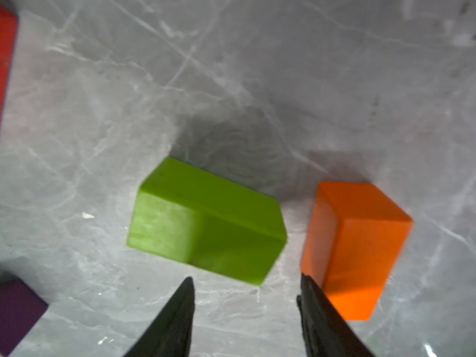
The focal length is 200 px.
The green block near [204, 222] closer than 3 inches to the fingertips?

Yes

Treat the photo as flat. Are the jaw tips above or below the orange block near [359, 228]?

In the photo, the jaw tips are below the orange block near [359, 228].

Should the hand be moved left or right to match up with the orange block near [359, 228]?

The answer is right.

